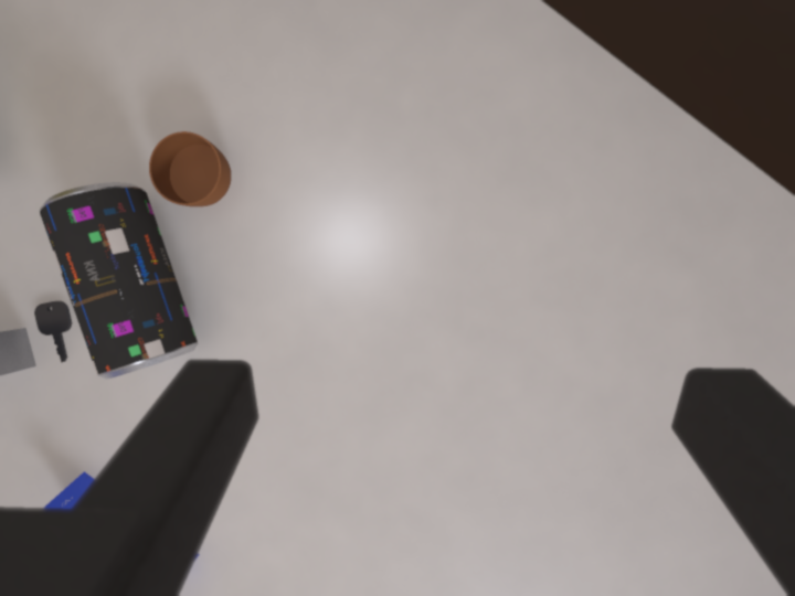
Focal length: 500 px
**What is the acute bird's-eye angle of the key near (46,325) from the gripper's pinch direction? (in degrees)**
79°.

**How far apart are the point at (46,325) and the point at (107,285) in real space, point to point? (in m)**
0.111 meters.

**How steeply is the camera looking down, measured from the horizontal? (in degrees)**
86°.

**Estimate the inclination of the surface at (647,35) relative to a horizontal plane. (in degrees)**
90°.

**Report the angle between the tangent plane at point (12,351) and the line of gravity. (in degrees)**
0°.

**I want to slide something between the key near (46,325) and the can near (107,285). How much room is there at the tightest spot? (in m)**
0.039 meters.

